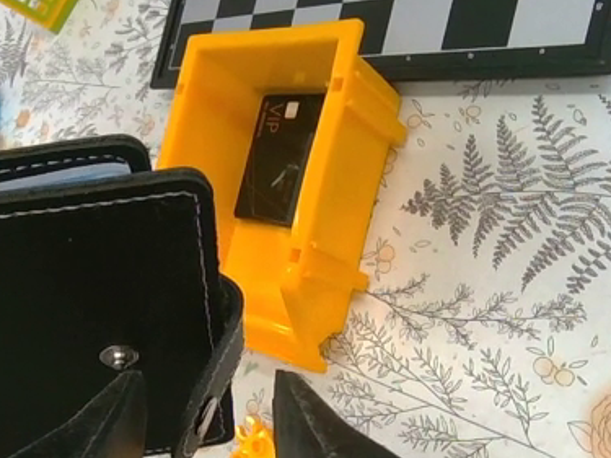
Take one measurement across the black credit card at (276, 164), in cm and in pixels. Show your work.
Physical span ≈ 8.5 cm
Edge pixels: (263, 220), (294, 95)
Span in pixels = √((294 - 263)² + (220 - 95)²) = 129 px
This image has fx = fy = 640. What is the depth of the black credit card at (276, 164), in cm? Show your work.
Depth = focal length · physical span / span in pixels = 640 · 8.5 / 129 = 42.2 cm
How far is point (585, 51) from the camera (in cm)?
30.1
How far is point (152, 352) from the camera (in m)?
0.147
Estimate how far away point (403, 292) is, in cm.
36.2
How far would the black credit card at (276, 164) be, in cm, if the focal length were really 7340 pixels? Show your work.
Depth = focal length · physical span / span in pixels = 7340 · 8.5 / 129 = 483.6 cm
